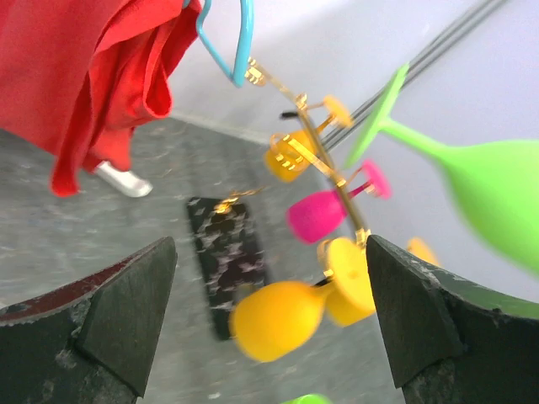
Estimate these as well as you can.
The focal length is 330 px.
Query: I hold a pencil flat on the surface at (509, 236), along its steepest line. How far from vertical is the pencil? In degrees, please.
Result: 23°.
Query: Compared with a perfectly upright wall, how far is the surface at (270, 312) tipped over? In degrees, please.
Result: 14°.
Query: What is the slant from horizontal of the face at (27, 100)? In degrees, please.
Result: 88°.
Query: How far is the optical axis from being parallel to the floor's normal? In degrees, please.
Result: 52°.
